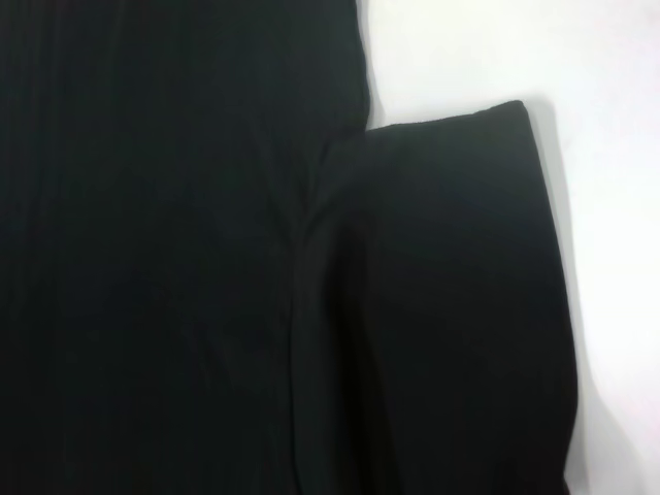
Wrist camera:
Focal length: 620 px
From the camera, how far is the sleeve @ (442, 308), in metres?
0.247 m.
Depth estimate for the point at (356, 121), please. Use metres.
0.292 m.
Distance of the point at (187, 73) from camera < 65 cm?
Yes.
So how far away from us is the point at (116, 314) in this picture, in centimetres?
34.2 cm.
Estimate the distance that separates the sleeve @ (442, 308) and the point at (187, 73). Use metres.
0.217 m.
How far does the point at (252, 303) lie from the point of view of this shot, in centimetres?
29.7 cm.
